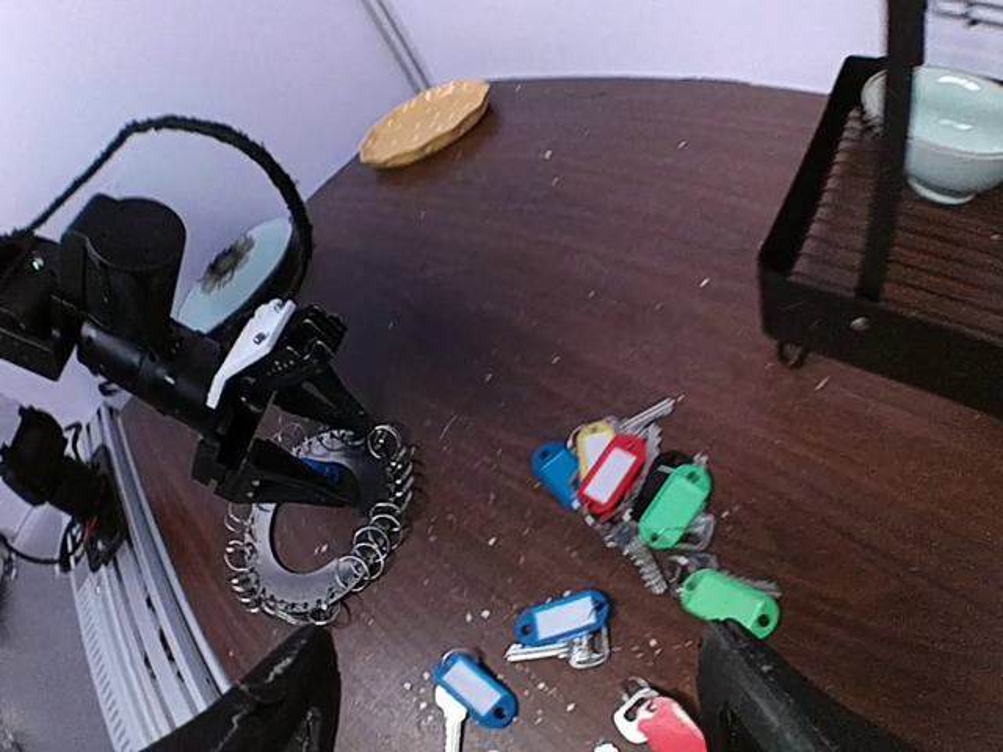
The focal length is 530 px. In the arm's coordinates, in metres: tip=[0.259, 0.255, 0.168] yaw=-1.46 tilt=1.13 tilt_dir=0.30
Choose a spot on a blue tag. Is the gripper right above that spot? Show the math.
Blue tag: at (555, 466)
Spot straight below the gripper: (646, 696)
Error right in the image ~ -0.036 m
Error up in the image ~ 0.131 m
Image right, in the arm's axes = (cos(yaw), sin(yaw)) = (cos(-1.46), sin(-1.46)) = (0.111, -0.994)
Image up, in the arm's axes = (-sin(yaw), cos(yaw)) = (0.994, 0.111)
Move = error right * image right + error up * image up = -0.036 * (0.111, -0.994) + 0.131 * (0.994, 0.111) = (0.126, 0.050) m
Goal = tip + move = (0.259, 0.255) + (0.126, 0.050) = (0.385, 0.305) m
Distance to move = sqrt(0.126**2 + 0.050**2) = 0.136 m
Lined up (within 0.02 m)? 0.136 >= 0.02, so no
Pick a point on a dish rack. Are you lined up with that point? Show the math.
Dish rack: at (865, 270)
Spot straight below the gripper: (646, 696)
Error right in the image ~ 0.136 m
Error up in the image ~ 0.137 m
Image right, in the arm's axes = (cos(yaw), sin(yaw)) = (cos(-1.46), sin(-1.46)) = (0.111, -0.994)
Image up, in the arm's axes = (-sin(yaw), cos(yaw)) = (0.994, 0.111)
Move = error right * image right + error up * image up = 0.136 * (0.111, -0.994) + 0.137 * (0.994, 0.111) = (0.151, -0.120) m
Goal = tip + move = (0.259, 0.255) + (0.151, -0.120) = (0.410, 0.135) m
Distance to move = sqrt(0.151**2 + (-0.120)**2) = 0.193 m
Lined up (within 0.02 m)? 0.193 >= 0.02, so no
